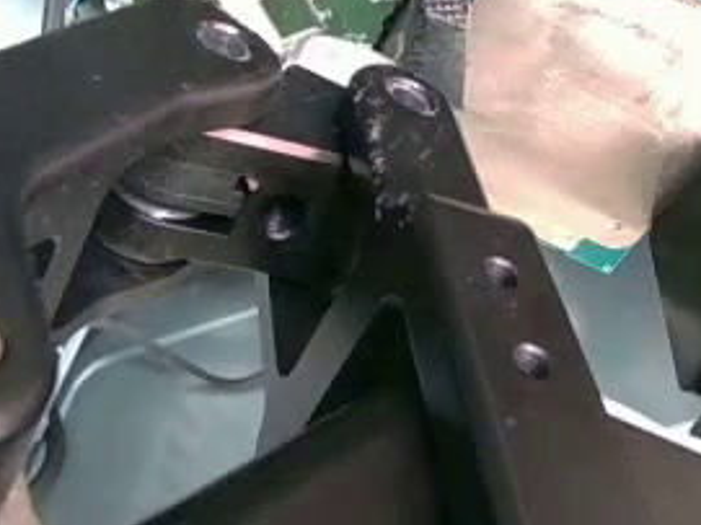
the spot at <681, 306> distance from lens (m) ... 0.136
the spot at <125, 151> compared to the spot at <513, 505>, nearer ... spot at <513, 505>
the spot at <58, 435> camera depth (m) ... 0.362
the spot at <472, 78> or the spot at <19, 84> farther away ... spot at <472, 78>
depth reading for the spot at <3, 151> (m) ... 0.081
